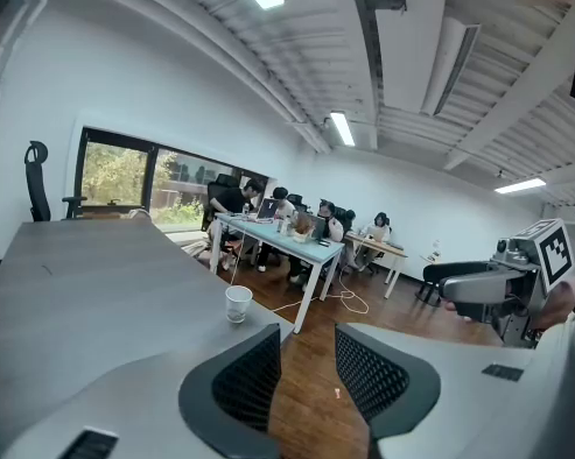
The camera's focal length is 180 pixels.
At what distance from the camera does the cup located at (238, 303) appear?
0.44 metres.
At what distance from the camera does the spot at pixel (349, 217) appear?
2.74 metres.
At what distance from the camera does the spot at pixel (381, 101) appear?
2.28 metres.
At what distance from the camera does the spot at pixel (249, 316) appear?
0.51 metres.
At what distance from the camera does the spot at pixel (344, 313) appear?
1.83 metres.
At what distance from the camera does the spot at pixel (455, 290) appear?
0.12 metres.
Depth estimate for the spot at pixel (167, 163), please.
2.09 metres.
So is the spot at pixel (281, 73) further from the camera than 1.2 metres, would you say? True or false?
True.
